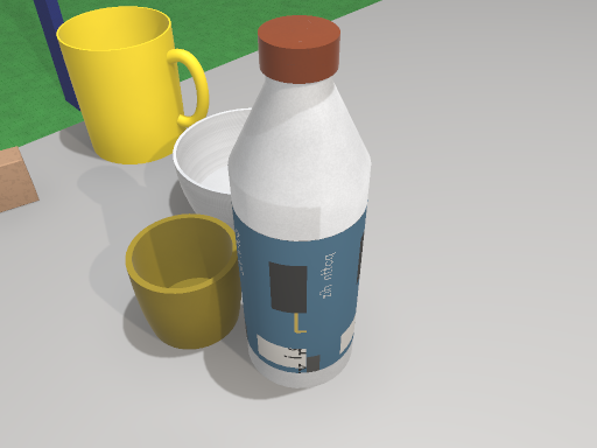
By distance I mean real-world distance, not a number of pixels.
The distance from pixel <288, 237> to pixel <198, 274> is 14.4 cm.
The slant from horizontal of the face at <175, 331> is 84 degrees.
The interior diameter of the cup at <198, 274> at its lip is 5.5 cm.
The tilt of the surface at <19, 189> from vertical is 0 degrees.
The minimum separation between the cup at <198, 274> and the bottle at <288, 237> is 0.6 cm.
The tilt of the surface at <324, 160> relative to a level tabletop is 64 degrees.
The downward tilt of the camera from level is 42 degrees.
